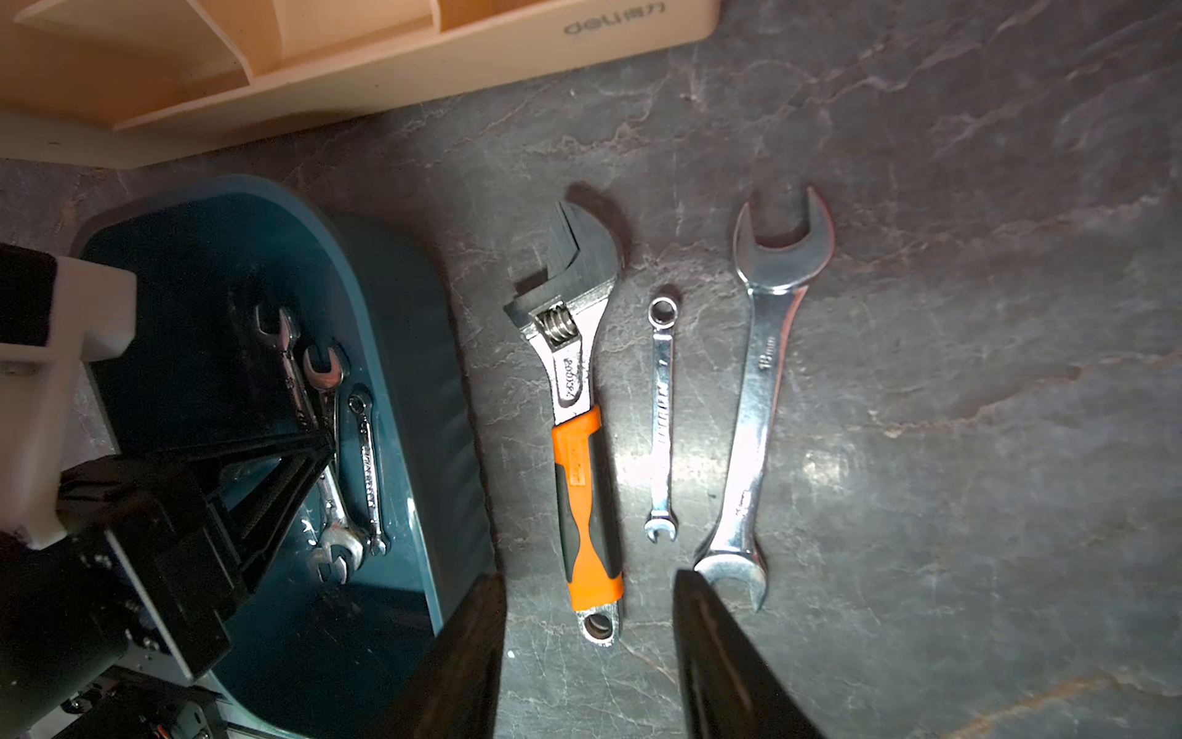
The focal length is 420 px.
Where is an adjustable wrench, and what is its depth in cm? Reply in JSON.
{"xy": [556, 316], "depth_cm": 17.9}
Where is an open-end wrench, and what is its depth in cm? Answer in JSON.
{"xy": [359, 398], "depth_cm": 23.2}
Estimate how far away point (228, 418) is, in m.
0.241
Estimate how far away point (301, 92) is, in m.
0.158
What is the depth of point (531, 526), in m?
0.224
